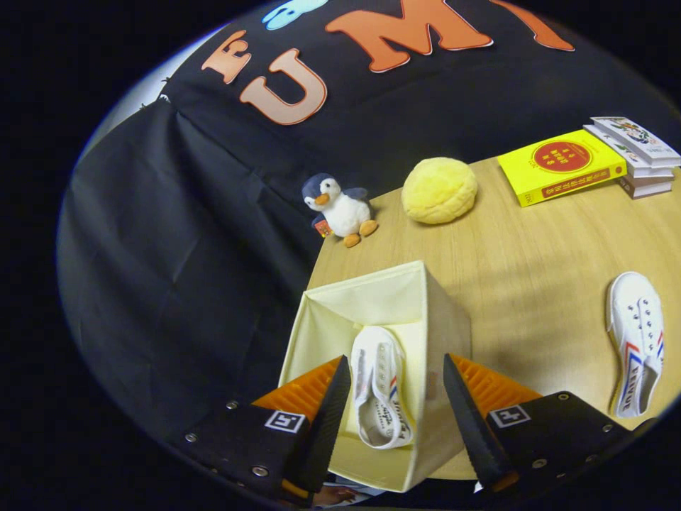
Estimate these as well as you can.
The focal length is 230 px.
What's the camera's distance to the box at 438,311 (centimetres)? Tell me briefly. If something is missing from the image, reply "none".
Close to 19.2 centimetres.

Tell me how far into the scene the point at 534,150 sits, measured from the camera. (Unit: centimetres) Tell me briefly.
About 31.7 centimetres from the camera.

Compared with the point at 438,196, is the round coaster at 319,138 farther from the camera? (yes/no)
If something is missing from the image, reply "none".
none

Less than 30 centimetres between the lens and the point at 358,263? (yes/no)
no

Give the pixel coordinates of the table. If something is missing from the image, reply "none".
540,263

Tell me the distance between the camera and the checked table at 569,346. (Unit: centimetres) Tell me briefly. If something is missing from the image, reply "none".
none

